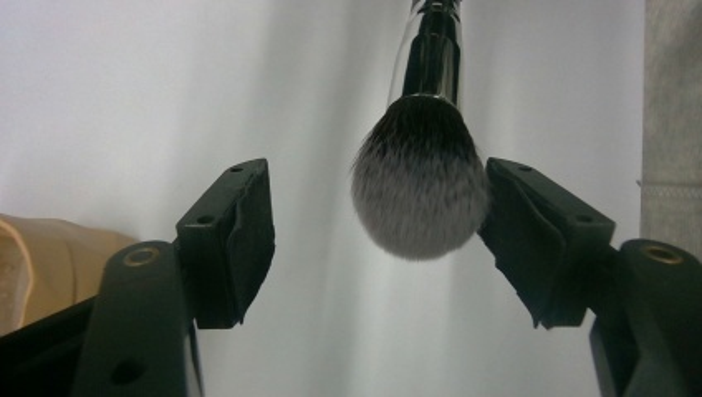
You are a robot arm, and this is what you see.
Question: Which object has the greater depth, the makeup brush at (421, 187) or point (323, 234)?
Answer: point (323, 234)

Question: Out of point (305, 20) and point (504, 364), which is closer in?
Answer: point (504, 364)

Question: How far back from the lens is point (45, 113)? [centimeters]
Answer: 21.5 centimetres

